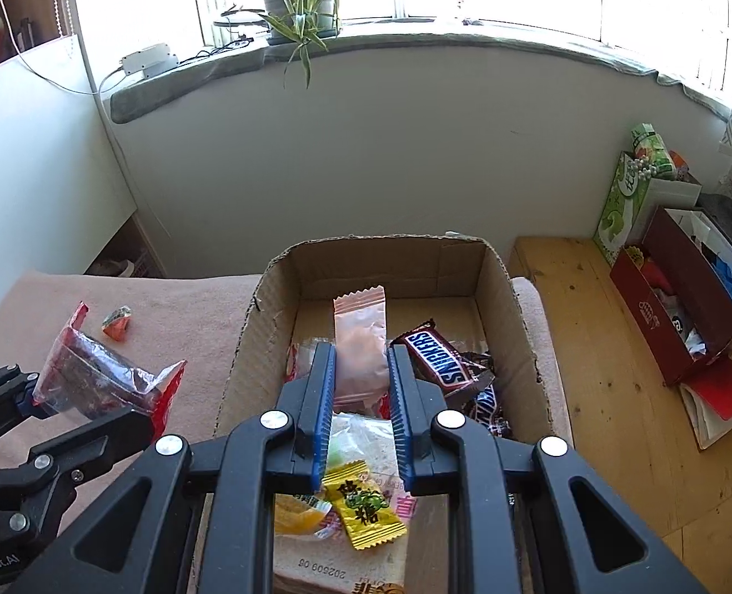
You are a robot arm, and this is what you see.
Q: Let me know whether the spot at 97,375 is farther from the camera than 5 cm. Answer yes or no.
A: Yes
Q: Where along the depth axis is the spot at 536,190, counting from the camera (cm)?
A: It's roughly 64.3 cm from the lens.
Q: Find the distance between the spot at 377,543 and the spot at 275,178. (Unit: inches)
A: Estimated: 26.6 in.
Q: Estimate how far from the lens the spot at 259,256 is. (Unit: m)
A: It's 0.831 m away.
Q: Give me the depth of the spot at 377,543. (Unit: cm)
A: Estimated at 12.9 cm.
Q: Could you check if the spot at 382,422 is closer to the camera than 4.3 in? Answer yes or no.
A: No
